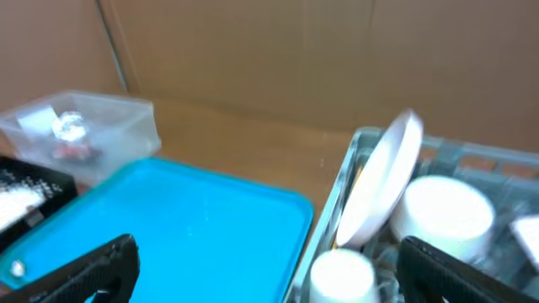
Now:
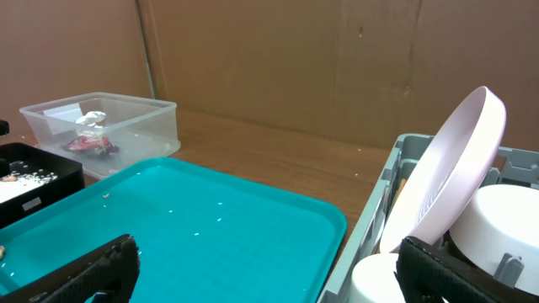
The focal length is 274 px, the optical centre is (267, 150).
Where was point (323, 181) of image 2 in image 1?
[294, 170]
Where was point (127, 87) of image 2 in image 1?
[95, 76]
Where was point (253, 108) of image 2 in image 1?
[227, 96]
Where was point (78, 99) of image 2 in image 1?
[50, 101]
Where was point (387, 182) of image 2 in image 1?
[341, 185]
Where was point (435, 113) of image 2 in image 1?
[389, 101]
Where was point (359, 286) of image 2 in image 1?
[315, 284]
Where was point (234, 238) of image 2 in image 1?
[221, 233]
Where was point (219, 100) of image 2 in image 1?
[192, 88]
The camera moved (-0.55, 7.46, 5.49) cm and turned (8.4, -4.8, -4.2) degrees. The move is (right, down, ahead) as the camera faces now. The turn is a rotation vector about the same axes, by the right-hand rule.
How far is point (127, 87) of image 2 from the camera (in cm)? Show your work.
Same point in image 1: (95, 76)
Lens distortion: small
Without the rotation = (95, 76) rotated by (-8.4, 4.8, 4.2) degrees = (134, 110)
Disparity in y = 110 − 87 = 23 px
Pixels from centre = 110 − 150 = -40 px
Depth = (focal length × move down − pixels from centre × move ahead) ÷ disparity = (274 × 7.46 − (-40) × 5.49) ÷ 23 = (2044.04 − (-219.6)) ÷ 23 = 2263.64 ÷ 23 = 98.4 cm
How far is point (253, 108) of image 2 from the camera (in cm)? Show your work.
Same point in image 1: (227, 96)
Lens distortion: small
Without the rotation = (227, 96) rotated by (-8.4, 4.8, 4.2) degrees = (253, 135)
Disparity in y = 135 − 108 = 27 px
Pixels from centre = 135 − 150 = -15 px
Depth = (focal length × move down − pixels from centre × move ahead) ÷ disparity = (274 × 7.46 − (-15) × 5.49) ÷ 27 = (2044.04 − (-82.35)) ÷ 27 = 2126.39 ÷ 27 = 78.8 cm
